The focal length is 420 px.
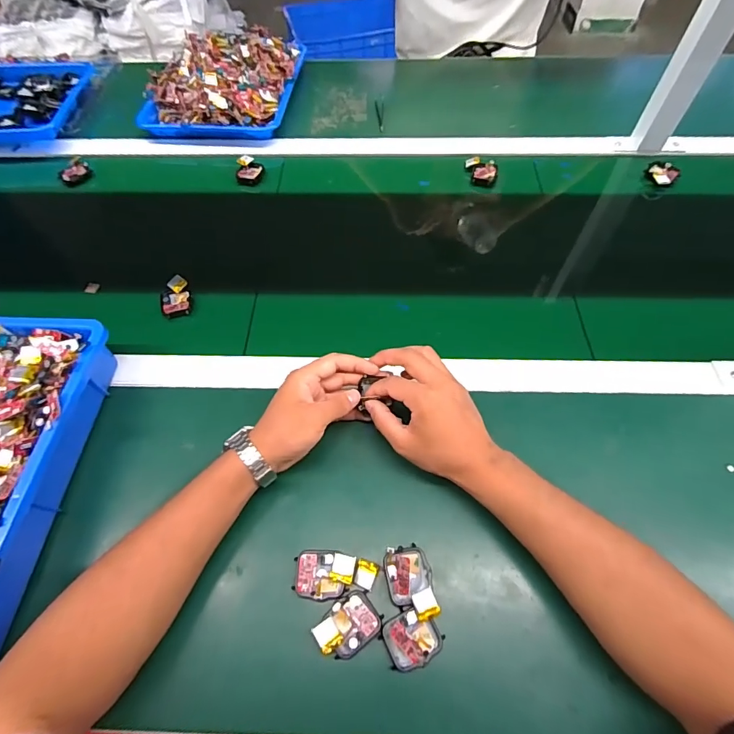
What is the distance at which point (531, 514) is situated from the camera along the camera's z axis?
0.336 m

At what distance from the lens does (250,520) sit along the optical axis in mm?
388

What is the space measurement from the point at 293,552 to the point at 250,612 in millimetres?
57

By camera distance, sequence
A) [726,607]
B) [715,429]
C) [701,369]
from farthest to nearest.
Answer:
[701,369] → [715,429] → [726,607]

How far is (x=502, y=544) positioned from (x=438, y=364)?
0.174 metres

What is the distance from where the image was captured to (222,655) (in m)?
0.341

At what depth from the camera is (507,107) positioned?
95.1 centimetres

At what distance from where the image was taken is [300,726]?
0.332 m

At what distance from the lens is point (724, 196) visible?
2.577 ft

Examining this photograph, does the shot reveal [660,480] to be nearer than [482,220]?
Yes

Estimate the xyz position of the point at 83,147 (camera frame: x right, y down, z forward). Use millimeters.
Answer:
(-472, -366, 695)

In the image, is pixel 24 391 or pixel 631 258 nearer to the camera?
pixel 24 391

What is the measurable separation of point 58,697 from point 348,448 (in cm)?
27.3

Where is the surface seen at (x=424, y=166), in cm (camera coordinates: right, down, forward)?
(16.7, -58.5, 121.9)

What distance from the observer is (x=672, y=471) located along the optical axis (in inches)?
16.33

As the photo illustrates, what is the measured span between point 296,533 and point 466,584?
0.521ft

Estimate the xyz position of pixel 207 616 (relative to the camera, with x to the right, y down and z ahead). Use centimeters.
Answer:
(-13.4, 21.0, 35.0)

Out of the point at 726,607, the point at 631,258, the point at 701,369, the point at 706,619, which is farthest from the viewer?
the point at 631,258

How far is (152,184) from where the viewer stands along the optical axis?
0.664 m

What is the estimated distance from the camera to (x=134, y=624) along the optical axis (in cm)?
30.7

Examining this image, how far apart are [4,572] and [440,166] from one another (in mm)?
1263

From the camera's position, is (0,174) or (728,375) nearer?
(728,375)

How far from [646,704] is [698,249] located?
857mm
